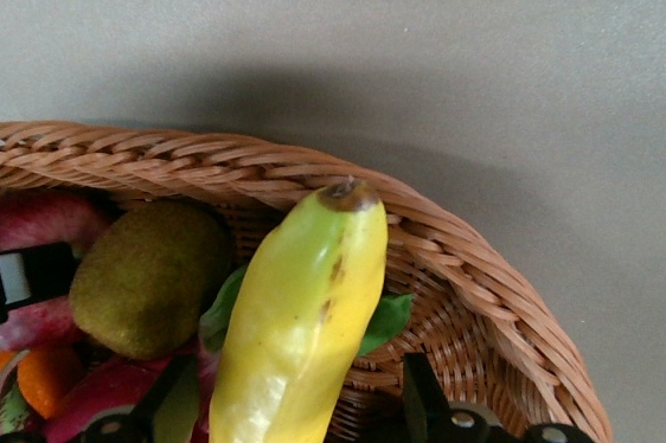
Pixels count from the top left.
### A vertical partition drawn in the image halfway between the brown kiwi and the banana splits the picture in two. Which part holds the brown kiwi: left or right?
left

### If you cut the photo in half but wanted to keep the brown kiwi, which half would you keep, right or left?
left

